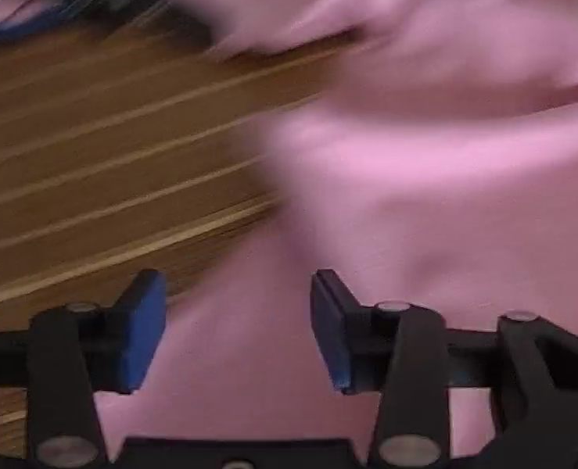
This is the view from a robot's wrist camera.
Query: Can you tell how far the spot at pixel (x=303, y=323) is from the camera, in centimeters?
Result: 22.4
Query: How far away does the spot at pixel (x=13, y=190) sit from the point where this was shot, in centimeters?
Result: 25.6
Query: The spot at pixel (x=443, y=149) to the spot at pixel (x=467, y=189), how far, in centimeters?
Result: 2.3
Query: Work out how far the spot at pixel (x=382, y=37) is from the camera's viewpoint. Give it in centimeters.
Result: 31.4
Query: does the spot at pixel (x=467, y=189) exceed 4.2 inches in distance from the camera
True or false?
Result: true
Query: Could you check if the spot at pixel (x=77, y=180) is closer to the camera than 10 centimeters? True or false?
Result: false
